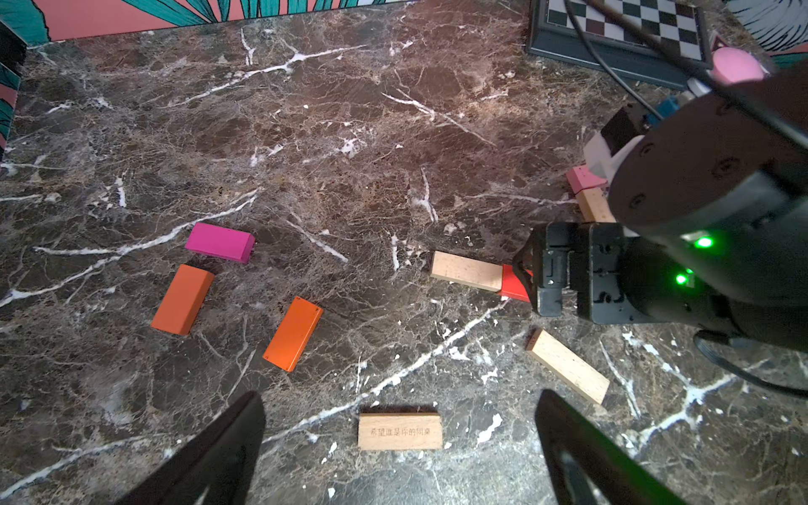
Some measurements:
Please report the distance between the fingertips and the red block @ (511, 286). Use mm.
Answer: 237
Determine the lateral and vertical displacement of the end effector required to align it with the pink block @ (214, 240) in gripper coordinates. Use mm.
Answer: left by 190, then down by 42
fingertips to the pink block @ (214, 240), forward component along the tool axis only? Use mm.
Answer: 205
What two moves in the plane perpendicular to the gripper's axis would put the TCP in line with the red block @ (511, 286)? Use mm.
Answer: right by 122, then down by 83
